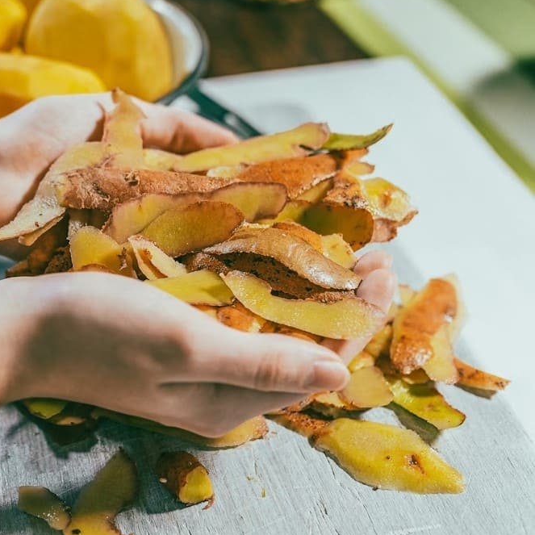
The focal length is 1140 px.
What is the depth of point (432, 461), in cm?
50.7
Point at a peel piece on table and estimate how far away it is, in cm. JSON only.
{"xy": [378, 454], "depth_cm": 51.0}
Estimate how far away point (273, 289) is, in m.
0.501
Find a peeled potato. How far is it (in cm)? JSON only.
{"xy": [7, 83], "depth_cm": 65.7}
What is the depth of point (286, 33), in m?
0.975
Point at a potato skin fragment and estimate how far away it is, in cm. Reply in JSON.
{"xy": [126, 185], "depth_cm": 52.5}
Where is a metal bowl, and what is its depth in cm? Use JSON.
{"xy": [175, 30], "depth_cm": 73.3}
